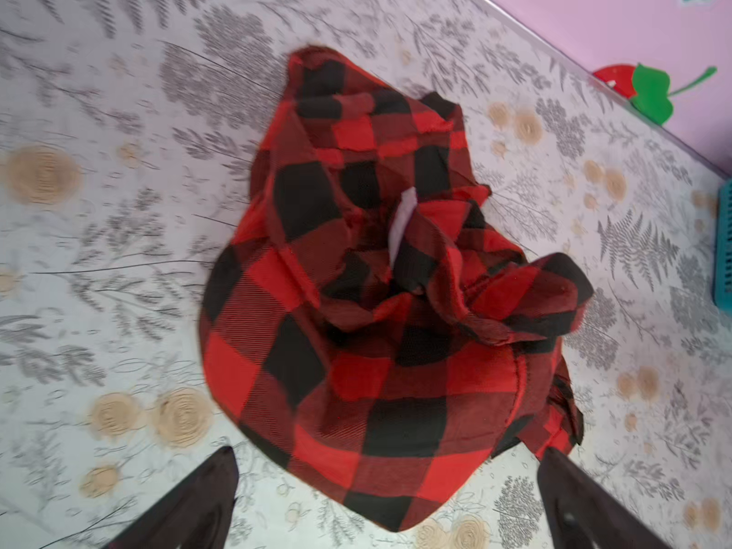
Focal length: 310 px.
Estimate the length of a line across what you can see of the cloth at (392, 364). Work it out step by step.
Physical size ≈ 28.8 cm
Edge pixels: (342, 503), (469, 157)
Size in pixels = √((469 - 342)² + (503 - 157)²) = 369 px
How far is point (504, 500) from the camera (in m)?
0.295
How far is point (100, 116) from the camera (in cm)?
22.5
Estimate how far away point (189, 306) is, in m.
0.230
